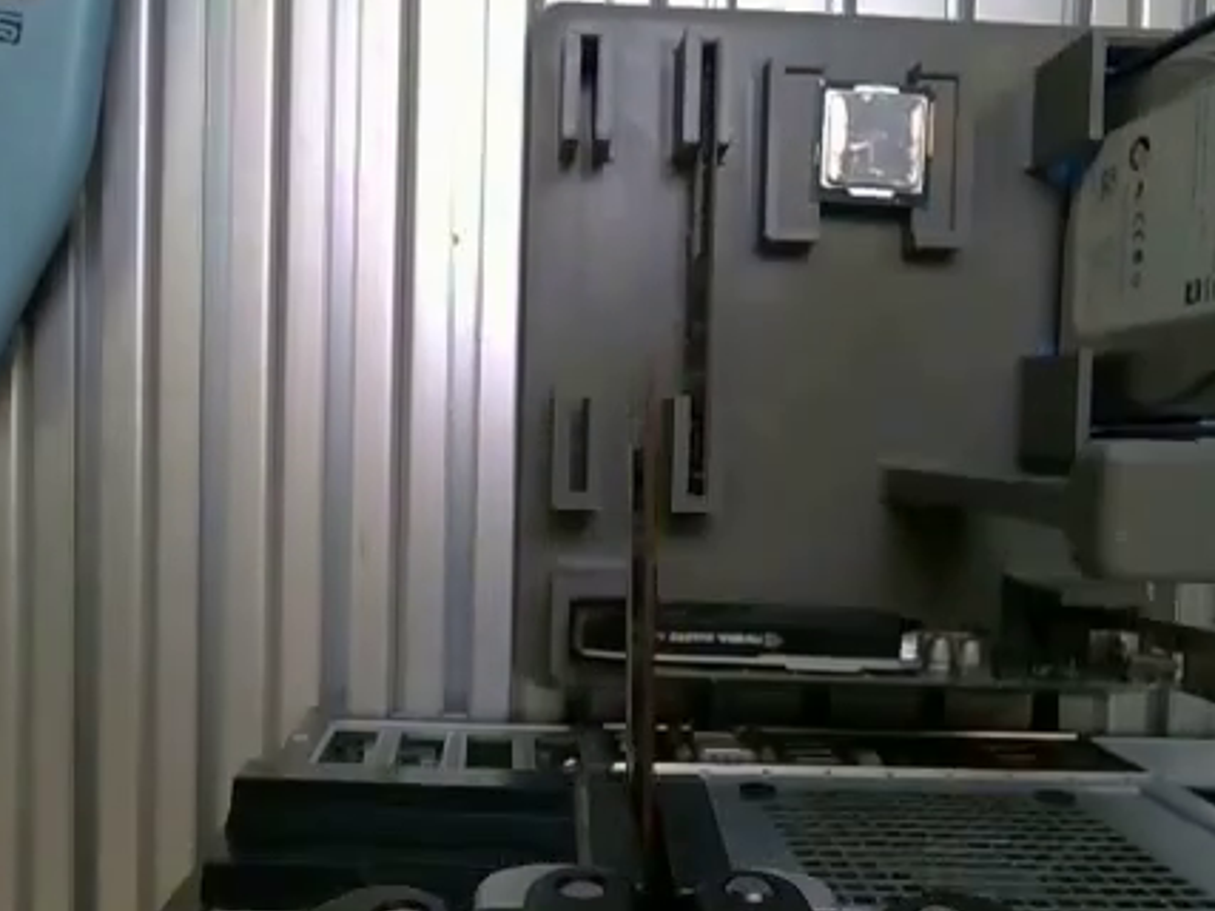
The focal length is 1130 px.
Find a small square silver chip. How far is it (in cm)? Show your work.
Position in the image: (877, 126)
Opposite edges: (874, 86), (874, 200)
Span in pixels = 200 - 86 = 114 px
Physical span ≈ 3.4 cm
Depth = focal length × physical span / span in pixels = 1130 × 3.4 / 114 = 33.7 cm
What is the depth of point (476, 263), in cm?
36.0
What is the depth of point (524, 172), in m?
0.354
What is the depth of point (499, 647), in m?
0.367
